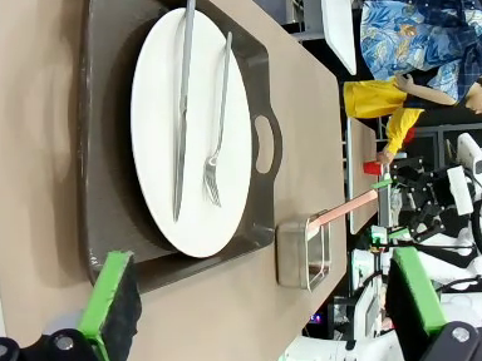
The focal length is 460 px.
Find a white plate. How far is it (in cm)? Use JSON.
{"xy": [203, 228], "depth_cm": 46.4}
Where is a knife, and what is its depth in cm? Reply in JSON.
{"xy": [190, 3], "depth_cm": 44.0}
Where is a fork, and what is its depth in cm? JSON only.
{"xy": [210, 171], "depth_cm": 49.4}
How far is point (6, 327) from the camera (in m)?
0.243
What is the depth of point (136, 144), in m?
0.357
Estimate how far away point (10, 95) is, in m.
0.267
